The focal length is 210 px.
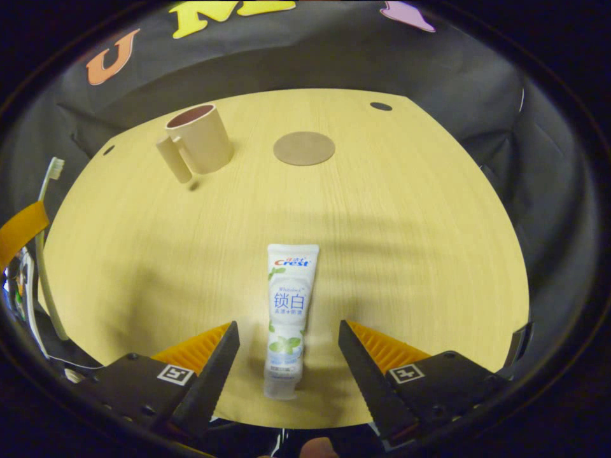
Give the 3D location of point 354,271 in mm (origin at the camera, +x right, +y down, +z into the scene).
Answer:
(48, 46, 191)

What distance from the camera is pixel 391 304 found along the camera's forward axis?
0.560 feet

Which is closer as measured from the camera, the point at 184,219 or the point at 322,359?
the point at 322,359

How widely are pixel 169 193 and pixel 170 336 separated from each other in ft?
0.74

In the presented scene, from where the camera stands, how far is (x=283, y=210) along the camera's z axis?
0.759 ft

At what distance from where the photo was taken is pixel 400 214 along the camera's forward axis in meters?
0.22

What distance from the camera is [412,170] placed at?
0.26 meters

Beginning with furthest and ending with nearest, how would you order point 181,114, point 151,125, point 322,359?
point 151,125, point 181,114, point 322,359

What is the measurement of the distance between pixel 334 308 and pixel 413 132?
39.0cm

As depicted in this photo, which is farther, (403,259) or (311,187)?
(311,187)

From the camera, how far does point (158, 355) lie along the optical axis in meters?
0.07

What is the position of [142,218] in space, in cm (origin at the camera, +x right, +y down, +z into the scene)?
(-23.9, -2.0, 23.3)

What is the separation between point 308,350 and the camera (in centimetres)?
15.2

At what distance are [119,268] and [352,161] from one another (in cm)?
37.6

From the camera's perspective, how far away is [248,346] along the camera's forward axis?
154mm

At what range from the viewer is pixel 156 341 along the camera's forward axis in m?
0.15

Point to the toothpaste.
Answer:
(289, 299)

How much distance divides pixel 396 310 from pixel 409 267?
0.05 metres
